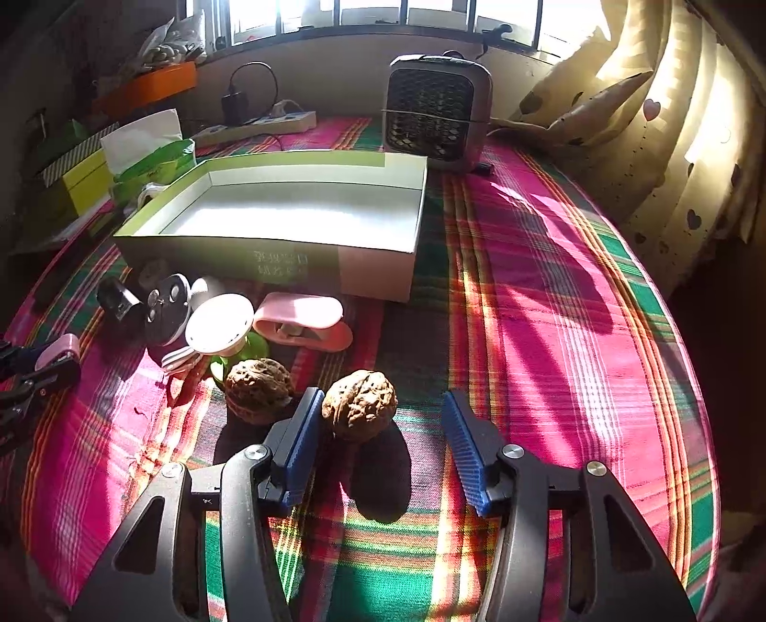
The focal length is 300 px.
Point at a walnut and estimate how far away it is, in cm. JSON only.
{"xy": [360, 405], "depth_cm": 10.4}
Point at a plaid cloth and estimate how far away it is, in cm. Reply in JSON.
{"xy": [533, 309], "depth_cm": 16.6}
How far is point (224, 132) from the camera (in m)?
0.408
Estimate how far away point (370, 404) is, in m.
0.104
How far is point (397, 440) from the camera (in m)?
0.117
